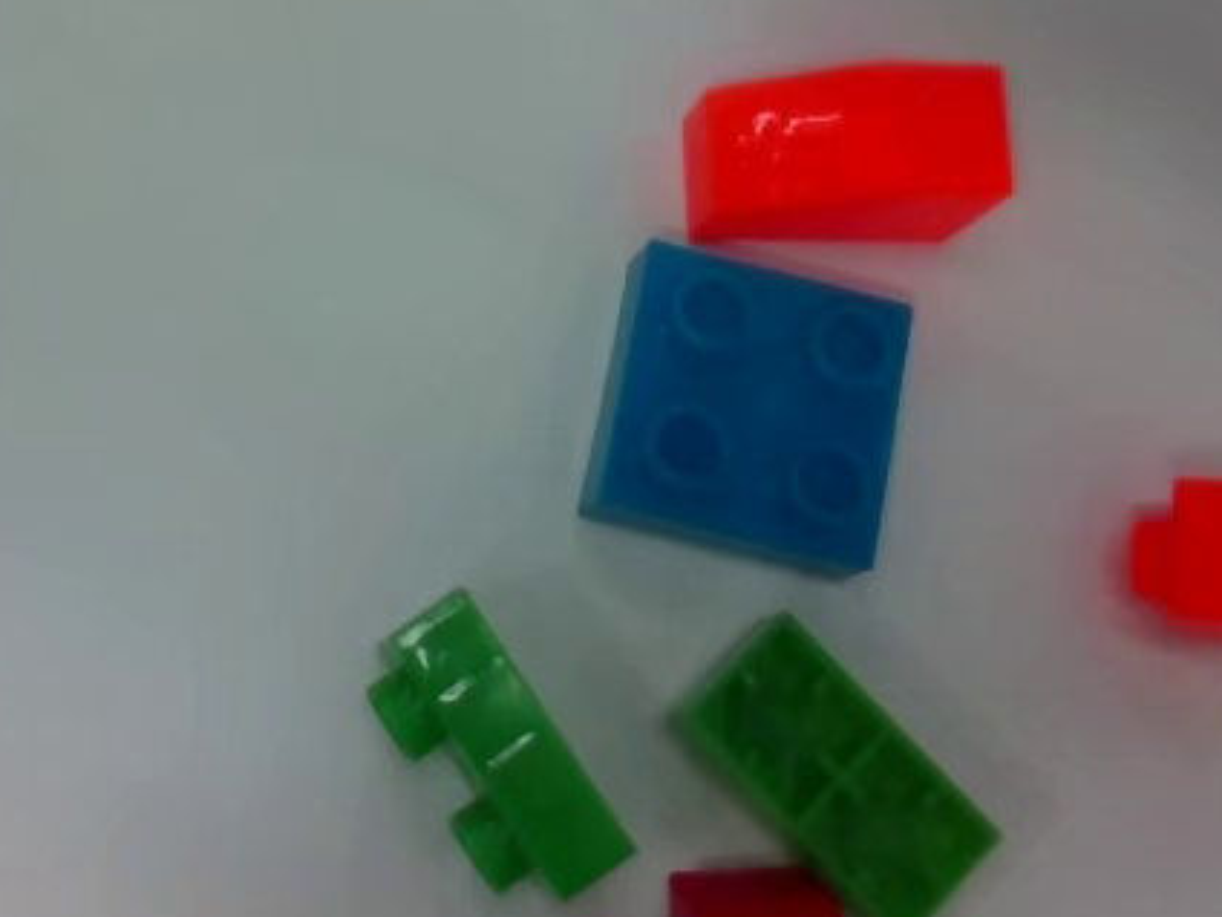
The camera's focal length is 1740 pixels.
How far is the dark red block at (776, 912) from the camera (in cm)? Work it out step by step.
Physical size ≈ 1.7 cm
Endpoints: (670, 912), (843, 912)
Size in pixels = 843 − 670 = 173 px
Distance = focal length × physical size / size in pixels = 1740 × 1.7 / 173 = 17.1 cm
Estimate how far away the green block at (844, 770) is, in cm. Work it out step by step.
Physical size ≈ 1.7 cm
Endpoints: (780, 835), (894, 721)
Size in pixels = √((894 − 780)² + (835 − 721)²) = 161 px
Distance = focal length × physical size / size in pixels = 1740 × 1.7 / 161 = 18.4 cm
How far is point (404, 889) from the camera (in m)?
0.18
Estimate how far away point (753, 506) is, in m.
0.19
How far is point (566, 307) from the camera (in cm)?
20.2
